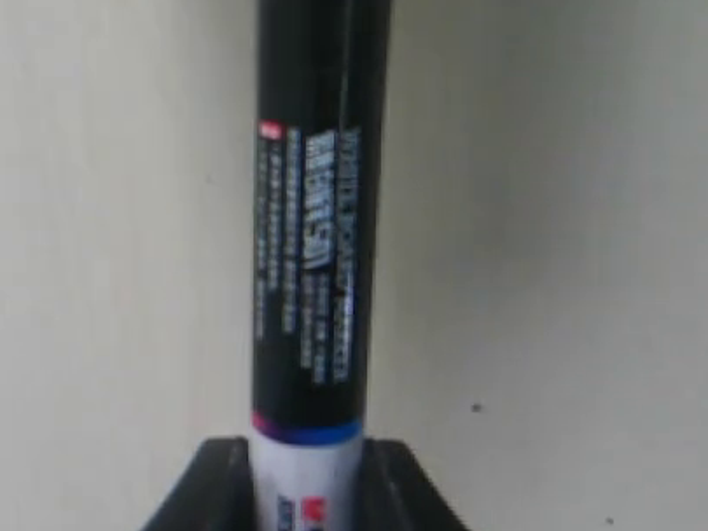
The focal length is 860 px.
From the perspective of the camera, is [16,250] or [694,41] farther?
[16,250]

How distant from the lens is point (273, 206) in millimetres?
92

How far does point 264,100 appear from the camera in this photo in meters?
0.091

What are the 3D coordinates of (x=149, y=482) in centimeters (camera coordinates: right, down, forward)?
(-4.2, 4.5, 17.5)

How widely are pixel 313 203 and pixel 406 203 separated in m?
0.056

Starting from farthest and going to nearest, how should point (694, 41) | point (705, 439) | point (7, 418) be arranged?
point (7, 418) → point (705, 439) → point (694, 41)

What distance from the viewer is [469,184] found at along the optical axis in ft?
0.465

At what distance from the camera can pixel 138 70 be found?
0.473ft

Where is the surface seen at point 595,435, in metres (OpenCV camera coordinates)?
(0.042, 0.030, 0.154)

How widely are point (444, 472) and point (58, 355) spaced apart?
0.078 m

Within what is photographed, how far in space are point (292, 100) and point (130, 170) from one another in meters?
0.071

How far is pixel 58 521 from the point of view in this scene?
18.2 cm

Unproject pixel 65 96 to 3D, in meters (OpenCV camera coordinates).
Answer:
(-0.050, -0.029, 0.148)

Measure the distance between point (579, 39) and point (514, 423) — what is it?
0.067m

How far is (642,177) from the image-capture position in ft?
0.450

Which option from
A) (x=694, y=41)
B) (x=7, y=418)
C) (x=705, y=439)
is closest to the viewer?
(x=694, y=41)

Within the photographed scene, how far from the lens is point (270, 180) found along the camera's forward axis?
0.092 m

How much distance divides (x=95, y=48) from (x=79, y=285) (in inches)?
1.76

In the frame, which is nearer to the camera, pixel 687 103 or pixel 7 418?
pixel 687 103

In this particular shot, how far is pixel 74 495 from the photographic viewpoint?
0.179 m

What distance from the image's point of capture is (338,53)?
0.087 metres

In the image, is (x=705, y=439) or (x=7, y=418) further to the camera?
(x=7, y=418)
